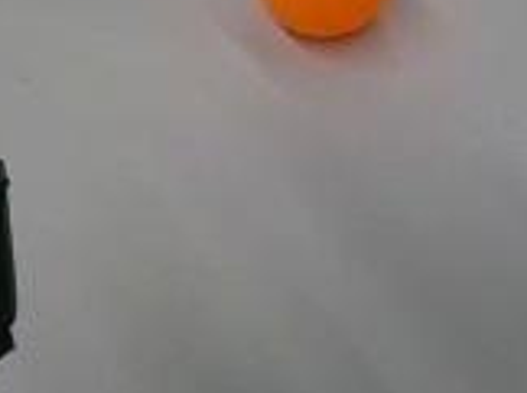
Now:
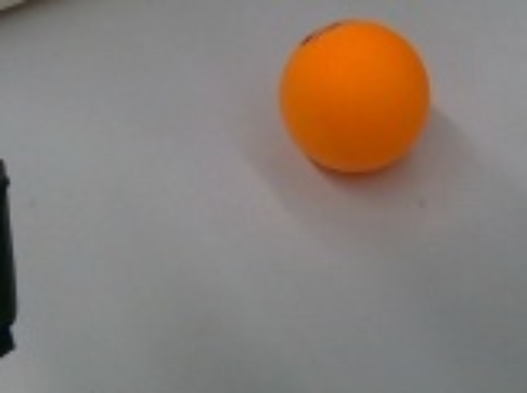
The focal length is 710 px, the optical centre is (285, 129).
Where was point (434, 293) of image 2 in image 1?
[406, 139]
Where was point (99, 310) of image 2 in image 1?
[93, 165]
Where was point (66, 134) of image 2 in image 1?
[55, 22]
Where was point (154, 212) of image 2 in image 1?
[141, 84]
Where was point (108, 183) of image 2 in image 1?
[97, 61]
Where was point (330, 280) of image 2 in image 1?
[308, 133]
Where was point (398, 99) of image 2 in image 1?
out of view
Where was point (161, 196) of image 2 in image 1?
[147, 70]
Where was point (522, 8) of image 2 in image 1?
out of view
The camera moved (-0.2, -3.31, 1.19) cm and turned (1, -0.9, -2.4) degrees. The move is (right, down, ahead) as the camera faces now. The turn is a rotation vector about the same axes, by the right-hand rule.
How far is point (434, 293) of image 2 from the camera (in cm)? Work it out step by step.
In image 1: (406, 139)
Lens distortion: small
With the camera's turn undone = (406, 139) rotated by (-1, 0.9, 2.4) degrees = (417, 157)
Shift in y = 157 − 293 = -136 px
Pixels from centre = 157 − 129 = 28 px
Depth = (focal length × move down − pixels from centre × move ahead) / shift = (710 × (-3.31) − 28 × 1.19) / (-136) = (-2350.1 − 33.32) / (-136) = -2383.42 / (-136) = 17.5 cm
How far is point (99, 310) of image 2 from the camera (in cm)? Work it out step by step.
In image 1: (93, 165)
Lens distortion: small
With the camera's turn undone = (93, 165) rotated by (-1, 0.9, 2.4) degrees = (103, 169)
Shift in y = 169 − 310 = -141 px
Pixels from centre = 169 − 129 = 40 px
Depth = (focal length × move down − pixels from centre × move ahead) / shift = (710 × (-3.31) − 40 × 1.19) / (-141) = (-2350.1 − 47.6) / (-141) = -2397.7 / (-141) = 17.0 cm
